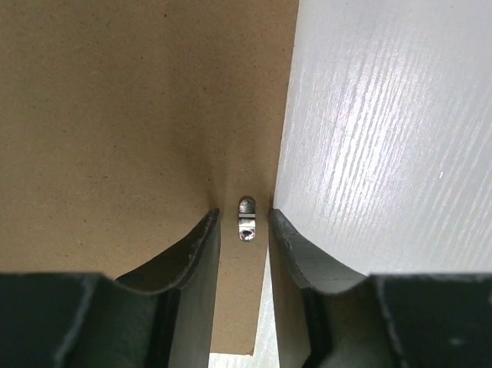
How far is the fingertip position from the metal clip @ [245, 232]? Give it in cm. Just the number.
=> 1
